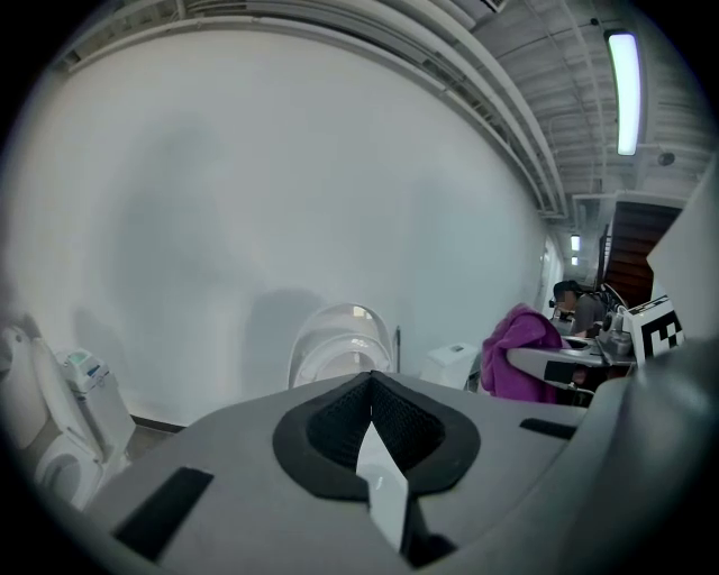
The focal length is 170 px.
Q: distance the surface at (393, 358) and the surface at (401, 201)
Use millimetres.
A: About 994 millimetres
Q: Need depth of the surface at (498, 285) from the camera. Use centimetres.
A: About 160.0 centimetres
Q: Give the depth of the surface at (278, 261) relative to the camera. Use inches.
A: About 28.1 inches
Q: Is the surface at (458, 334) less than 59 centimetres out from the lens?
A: Nope
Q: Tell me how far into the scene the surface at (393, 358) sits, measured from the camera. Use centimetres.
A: About 108.1 centimetres
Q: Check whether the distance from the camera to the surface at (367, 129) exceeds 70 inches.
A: Nope
